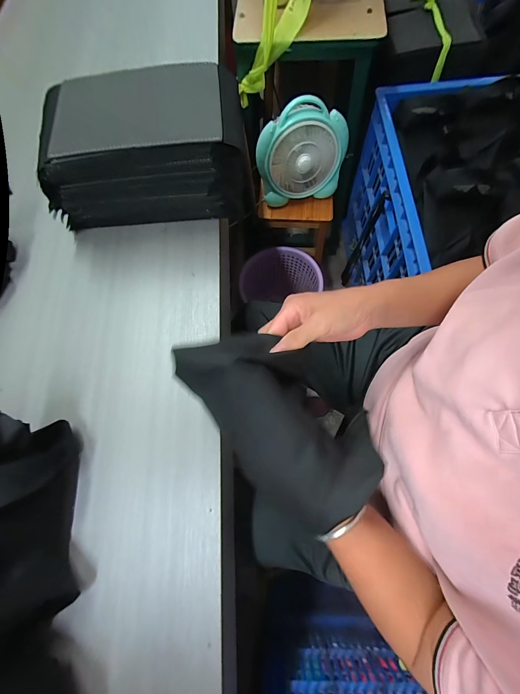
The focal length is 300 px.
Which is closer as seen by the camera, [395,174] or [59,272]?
[59,272]

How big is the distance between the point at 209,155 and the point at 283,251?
0.642m

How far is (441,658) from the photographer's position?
22.2cm

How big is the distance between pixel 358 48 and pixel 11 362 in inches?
36.83

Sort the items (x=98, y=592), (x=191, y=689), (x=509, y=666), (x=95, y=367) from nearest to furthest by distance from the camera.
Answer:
(x=509, y=666), (x=191, y=689), (x=98, y=592), (x=95, y=367)

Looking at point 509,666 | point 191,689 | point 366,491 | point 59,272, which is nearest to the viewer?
point 509,666

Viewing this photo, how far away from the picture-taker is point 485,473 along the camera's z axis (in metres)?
0.219

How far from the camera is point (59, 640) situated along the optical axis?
32.3 cm

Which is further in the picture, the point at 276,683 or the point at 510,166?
the point at 510,166

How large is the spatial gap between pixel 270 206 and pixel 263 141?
7.08 inches

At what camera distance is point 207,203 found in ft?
1.481

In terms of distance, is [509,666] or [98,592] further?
[98,592]

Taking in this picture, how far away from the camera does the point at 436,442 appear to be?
0.275 m

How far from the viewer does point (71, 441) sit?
0.385m

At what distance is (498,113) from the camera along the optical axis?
2.346 feet

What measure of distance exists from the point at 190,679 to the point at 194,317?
1.386ft

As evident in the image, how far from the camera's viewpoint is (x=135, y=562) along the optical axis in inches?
13.94

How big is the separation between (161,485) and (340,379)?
12.83 inches

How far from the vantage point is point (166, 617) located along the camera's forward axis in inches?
13.05

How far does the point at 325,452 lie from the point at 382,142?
86.4 centimetres

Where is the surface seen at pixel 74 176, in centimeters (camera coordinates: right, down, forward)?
(-24.5, -22.5, 39.0)

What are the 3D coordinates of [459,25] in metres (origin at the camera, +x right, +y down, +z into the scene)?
(0.498, -0.804, 0.739)

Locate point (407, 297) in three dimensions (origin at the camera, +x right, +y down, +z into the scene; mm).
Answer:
(161, -54, 322)
